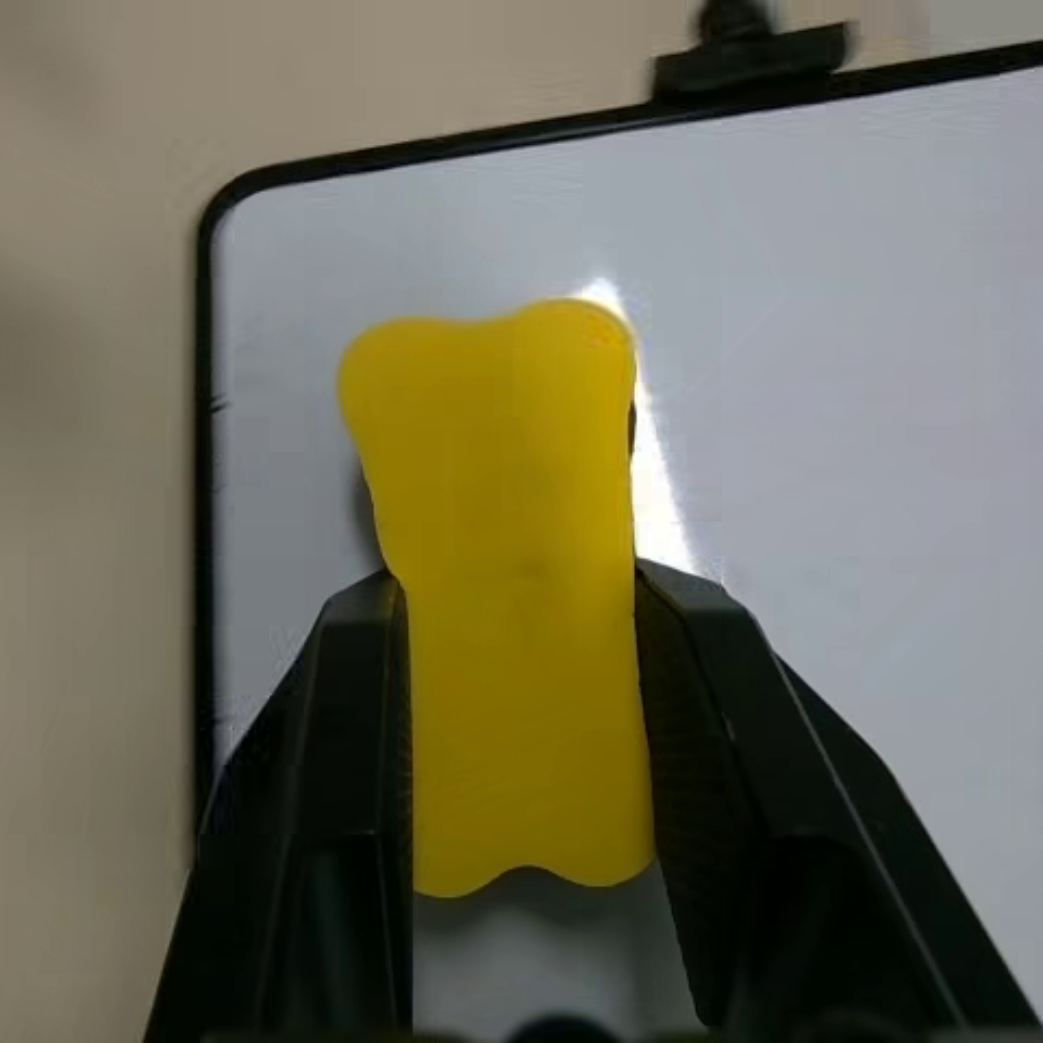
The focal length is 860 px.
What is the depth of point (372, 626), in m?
0.08
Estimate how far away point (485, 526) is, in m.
0.10
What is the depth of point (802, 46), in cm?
14.3
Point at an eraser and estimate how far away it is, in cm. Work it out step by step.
Pixel: (503, 568)
Endpoints: (482, 321), (521, 865)
Size in the image = sqrt((521 - 482)^2 + (865 - 321)^2) = 545 px
Real size ≈ 6.1 cm
Distance = focal length * real size / size in the image = 860 * 6.1 / 545 = 9.6 cm
